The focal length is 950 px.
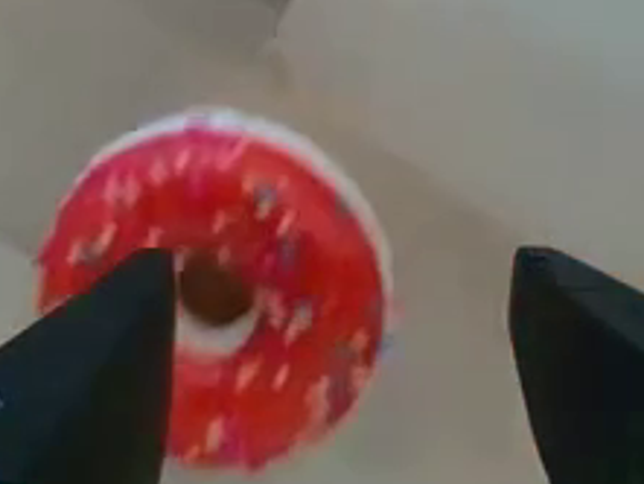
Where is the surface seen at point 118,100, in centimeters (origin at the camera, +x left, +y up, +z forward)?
(3.0, 2.1, 13.8)

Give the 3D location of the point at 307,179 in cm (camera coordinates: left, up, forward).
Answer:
(0.2, 0.8, 12.5)

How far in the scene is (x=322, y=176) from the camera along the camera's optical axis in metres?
0.13

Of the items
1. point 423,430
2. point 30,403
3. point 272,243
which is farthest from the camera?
point 423,430

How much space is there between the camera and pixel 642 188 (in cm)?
13.4

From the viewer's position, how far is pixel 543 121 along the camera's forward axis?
0.435 feet

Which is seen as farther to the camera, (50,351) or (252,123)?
(252,123)

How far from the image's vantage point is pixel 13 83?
0.14 metres

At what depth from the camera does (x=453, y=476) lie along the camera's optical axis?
0.490 feet

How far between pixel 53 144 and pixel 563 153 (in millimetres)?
75

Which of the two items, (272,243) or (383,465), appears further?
(383,465)

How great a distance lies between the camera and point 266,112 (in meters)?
0.14

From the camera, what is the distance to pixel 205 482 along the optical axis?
0.15 metres

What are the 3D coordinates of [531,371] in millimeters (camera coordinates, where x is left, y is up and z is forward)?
(-22, -13, 104)

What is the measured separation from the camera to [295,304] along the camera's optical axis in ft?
0.41

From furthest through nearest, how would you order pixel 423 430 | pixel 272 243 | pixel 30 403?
pixel 423 430 → pixel 272 243 → pixel 30 403

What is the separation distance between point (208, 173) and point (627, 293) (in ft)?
0.18

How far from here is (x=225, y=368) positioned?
5.09 inches

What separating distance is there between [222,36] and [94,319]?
6.2 centimetres

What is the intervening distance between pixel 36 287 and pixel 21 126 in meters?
0.03

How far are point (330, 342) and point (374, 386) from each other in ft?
0.07

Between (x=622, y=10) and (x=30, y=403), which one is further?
(x=622, y=10)
